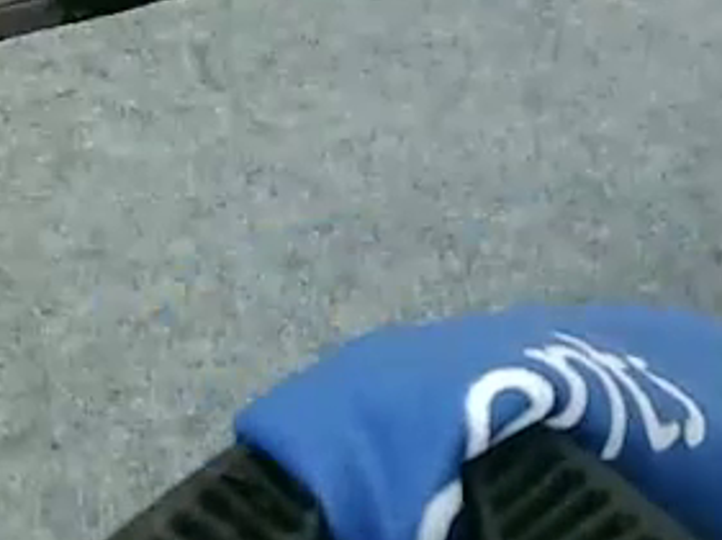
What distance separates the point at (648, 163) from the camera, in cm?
Depth: 43.6 cm.
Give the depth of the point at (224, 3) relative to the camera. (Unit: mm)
I'd say 477 mm.
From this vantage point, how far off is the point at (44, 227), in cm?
42.9 cm, roughly.
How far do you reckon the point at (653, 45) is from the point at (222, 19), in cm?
I get 17.5 cm.
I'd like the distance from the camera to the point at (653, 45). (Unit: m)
0.463 m from the camera.
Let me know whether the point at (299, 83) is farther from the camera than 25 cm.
yes
